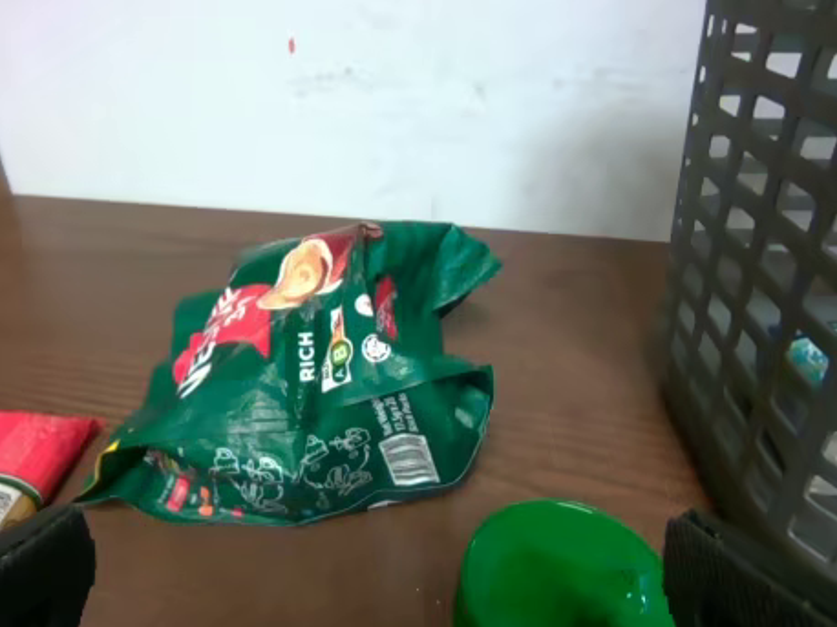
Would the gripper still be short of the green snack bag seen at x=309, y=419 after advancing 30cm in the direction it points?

no

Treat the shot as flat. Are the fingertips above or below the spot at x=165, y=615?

above

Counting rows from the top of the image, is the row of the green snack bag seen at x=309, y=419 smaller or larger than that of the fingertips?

smaller

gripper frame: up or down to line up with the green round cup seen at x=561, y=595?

down

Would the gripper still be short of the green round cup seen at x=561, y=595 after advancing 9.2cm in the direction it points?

no

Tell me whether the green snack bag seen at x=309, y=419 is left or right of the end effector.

left

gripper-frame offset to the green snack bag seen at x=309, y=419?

3.0cm left, 8.4cm down, 15.6cm forward

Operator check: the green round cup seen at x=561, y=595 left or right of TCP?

right

